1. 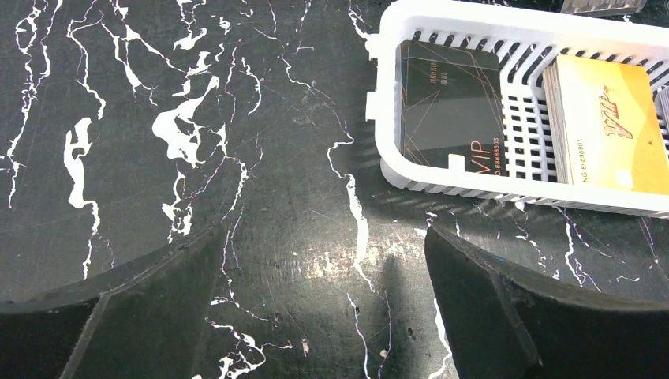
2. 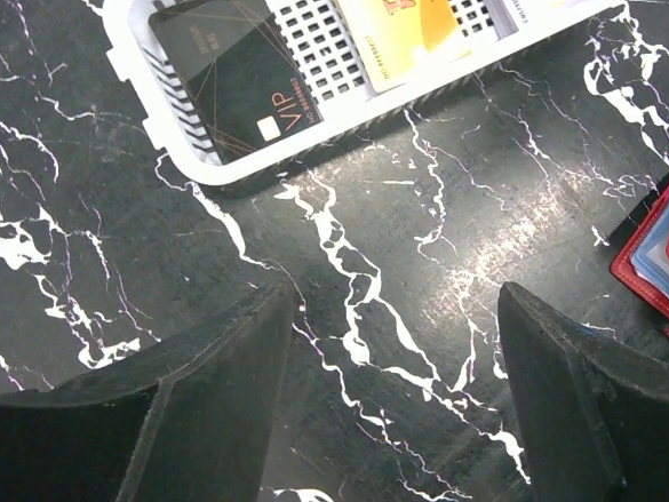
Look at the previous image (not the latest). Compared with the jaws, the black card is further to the right in the image.
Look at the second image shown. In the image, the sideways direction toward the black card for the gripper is left.
